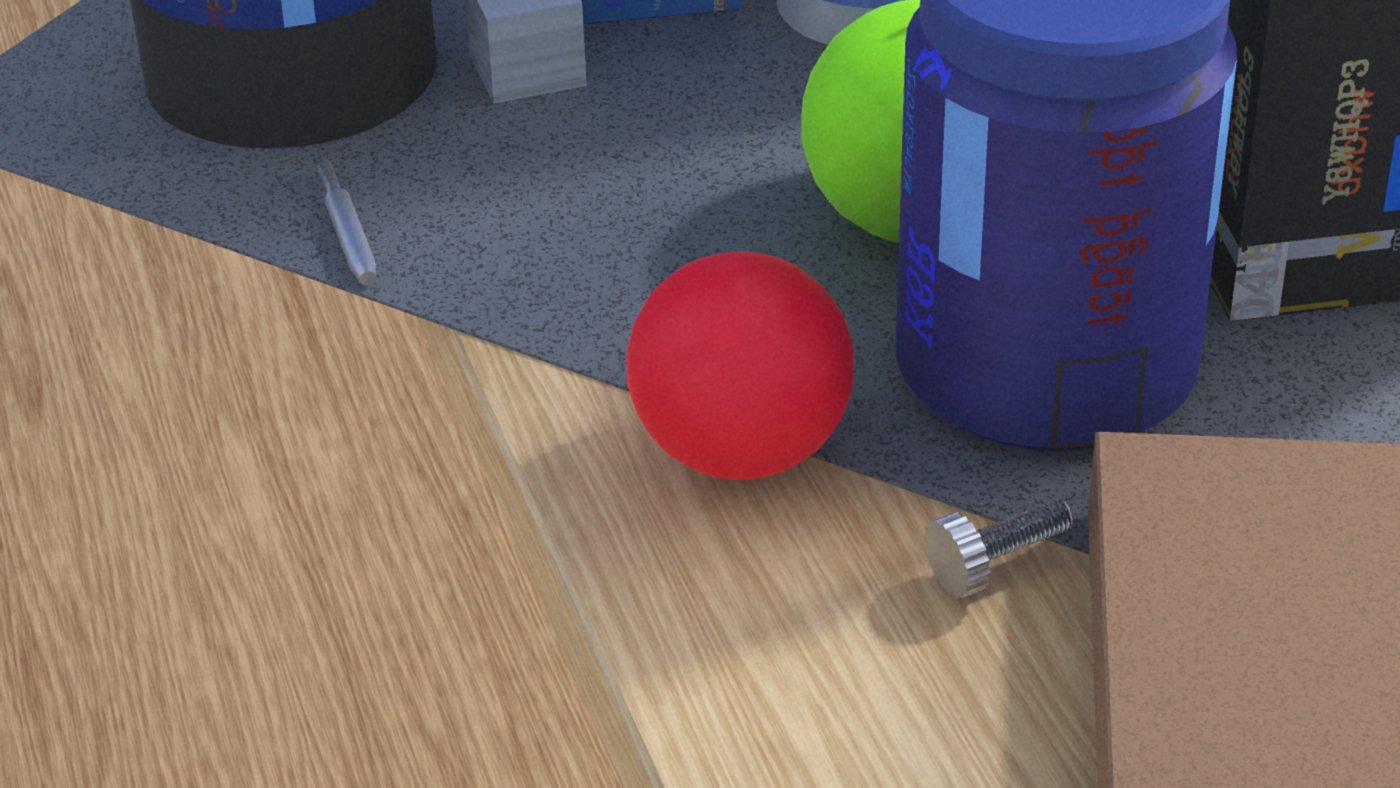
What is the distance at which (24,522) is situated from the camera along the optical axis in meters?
2.09

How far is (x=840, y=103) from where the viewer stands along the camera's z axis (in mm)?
712

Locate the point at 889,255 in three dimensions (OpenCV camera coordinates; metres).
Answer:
(0.052, -0.038, 0.741)

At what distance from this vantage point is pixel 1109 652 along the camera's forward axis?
581 millimetres

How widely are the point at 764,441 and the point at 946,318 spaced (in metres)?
0.06

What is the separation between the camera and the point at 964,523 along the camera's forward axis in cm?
62.6

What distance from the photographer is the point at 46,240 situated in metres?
2.39

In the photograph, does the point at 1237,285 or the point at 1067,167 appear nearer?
the point at 1067,167

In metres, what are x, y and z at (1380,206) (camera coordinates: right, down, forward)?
(0.175, -0.048, 0.698)

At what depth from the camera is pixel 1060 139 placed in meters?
0.61

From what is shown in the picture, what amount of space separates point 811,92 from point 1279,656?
0.22 m

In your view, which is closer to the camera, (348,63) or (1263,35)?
(1263,35)

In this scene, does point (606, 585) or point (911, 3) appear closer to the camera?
point (606, 585)

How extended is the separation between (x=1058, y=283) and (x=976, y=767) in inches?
4.63

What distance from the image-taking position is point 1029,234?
629mm

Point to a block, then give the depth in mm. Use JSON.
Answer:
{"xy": [526, 46], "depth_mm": 797}

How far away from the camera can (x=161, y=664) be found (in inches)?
77.43

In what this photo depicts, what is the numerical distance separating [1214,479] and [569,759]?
51.13 inches

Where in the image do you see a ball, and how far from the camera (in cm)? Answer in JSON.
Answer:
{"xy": [740, 365], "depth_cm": 63.2}
